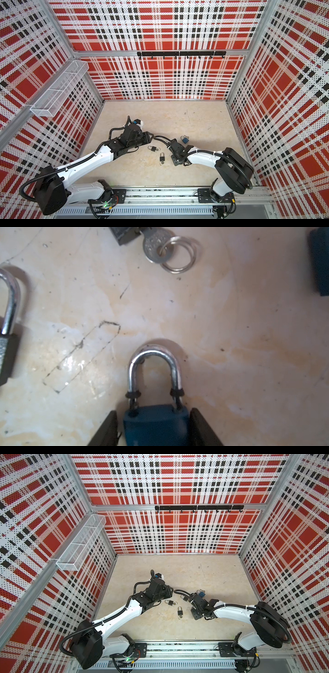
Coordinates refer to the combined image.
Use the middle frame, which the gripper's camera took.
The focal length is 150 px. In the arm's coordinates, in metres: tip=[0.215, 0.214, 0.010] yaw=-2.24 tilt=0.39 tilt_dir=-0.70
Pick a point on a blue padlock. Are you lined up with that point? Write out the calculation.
Blue padlock: pixel (155, 438)
Where the gripper would land: (150, 420)
Gap right in the image ≈ 0.003 m
Gap up in the image ≈ 0.000 m
Image right, in the arm's axes = (cos(yaw), sin(yaw)) = (cos(-2.24), sin(-2.24)) = (-0.620, -0.784)
Image up, in the arm's axes = (-sin(yaw), cos(yaw)) = (0.784, -0.620)
Move = gap right × image right + gap up × image up = 0.003 × (-0.620, -0.784) + 0.000 × (0.784, -0.620) = (-0.002, -0.002) m
Goal = tip + move = (0.215, 0.214) + (-0.002, -0.002) = (0.213, 0.212) m
Distance to move = √((-0.002)² + (-0.002)²) = 0.003 m
Lined up (within 0.02 m)? 0.003 < 0.02, so yes
